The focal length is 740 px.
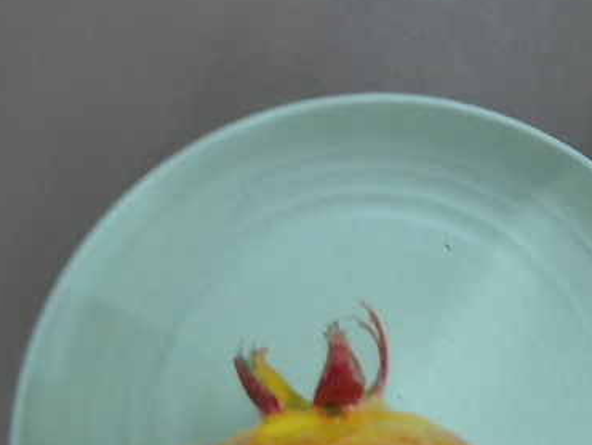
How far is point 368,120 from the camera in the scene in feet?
0.814

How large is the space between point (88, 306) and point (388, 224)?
0.104 m

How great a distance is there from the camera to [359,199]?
0.257 metres

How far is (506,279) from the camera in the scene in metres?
0.261

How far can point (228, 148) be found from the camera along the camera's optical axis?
24.4cm

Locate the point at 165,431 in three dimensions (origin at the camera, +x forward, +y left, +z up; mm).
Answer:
(254, 44, -71)

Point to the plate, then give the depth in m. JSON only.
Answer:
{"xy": [404, 245], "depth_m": 0.260}

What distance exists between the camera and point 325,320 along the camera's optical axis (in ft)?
0.850

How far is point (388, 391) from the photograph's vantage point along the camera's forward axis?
0.259 metres

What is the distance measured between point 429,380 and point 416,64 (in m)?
0.112

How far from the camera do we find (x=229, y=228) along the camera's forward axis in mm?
254

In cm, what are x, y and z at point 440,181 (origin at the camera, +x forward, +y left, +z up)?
(25.7, -5.0, 1.4)

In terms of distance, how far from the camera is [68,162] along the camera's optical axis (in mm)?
265

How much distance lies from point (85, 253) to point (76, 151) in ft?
0.156

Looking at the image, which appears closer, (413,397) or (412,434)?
(412,434)

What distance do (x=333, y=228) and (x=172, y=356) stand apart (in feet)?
0.232

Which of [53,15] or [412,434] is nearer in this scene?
[412,434]
